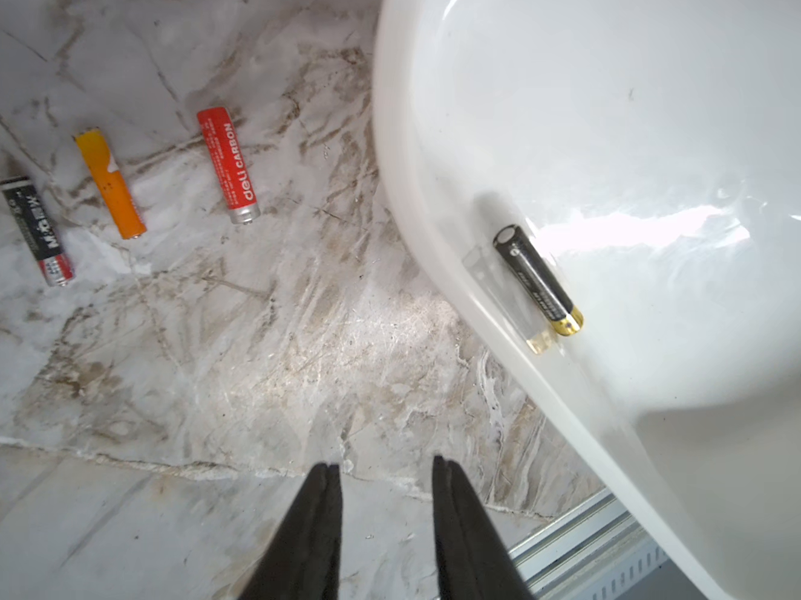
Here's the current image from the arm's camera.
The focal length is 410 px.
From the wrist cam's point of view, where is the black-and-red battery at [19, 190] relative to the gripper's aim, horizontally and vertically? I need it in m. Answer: 0.146 meters left / 0.036 meters up
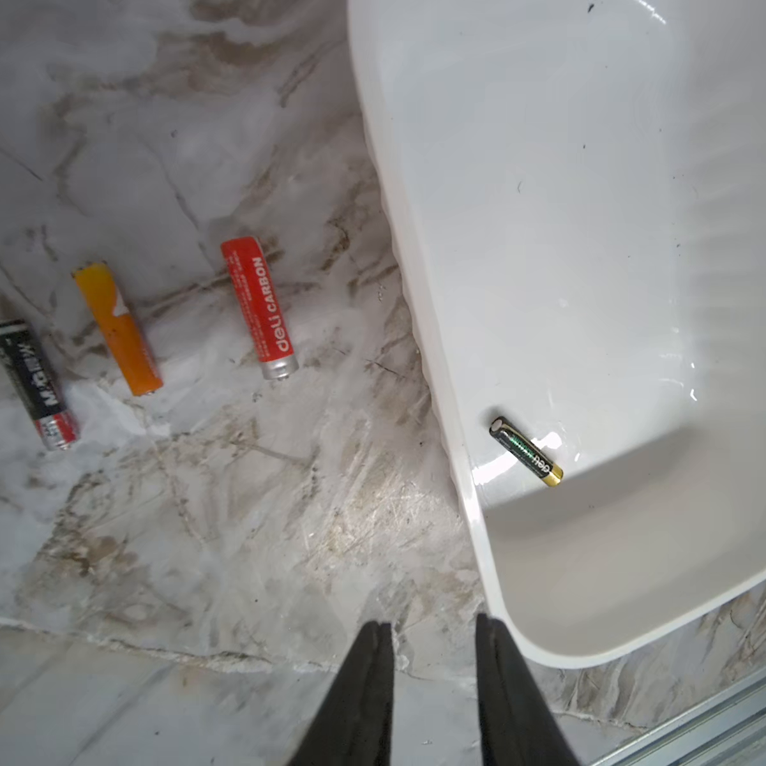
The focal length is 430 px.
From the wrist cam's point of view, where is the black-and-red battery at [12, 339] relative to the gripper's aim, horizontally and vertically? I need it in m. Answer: 0.140 meters left / 0.041 meters up
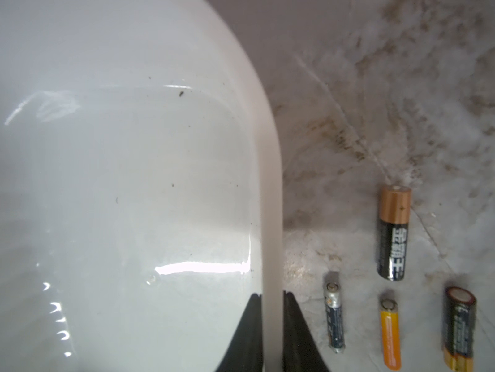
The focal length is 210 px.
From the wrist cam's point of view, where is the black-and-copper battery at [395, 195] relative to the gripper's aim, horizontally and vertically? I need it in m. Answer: 0.063 meters right / 0.035 meters up
